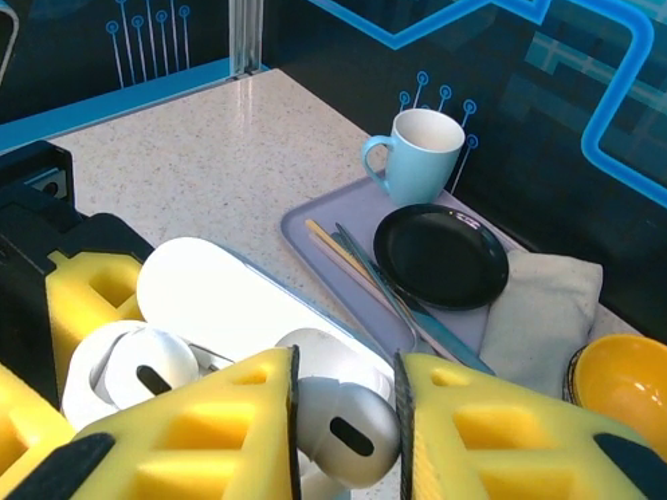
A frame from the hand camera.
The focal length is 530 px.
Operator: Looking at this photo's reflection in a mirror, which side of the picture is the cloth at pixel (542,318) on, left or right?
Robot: left
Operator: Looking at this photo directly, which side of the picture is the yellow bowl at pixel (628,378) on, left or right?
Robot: right
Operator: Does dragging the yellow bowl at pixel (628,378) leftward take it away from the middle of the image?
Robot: no
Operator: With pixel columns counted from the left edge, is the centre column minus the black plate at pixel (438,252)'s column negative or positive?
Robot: negative
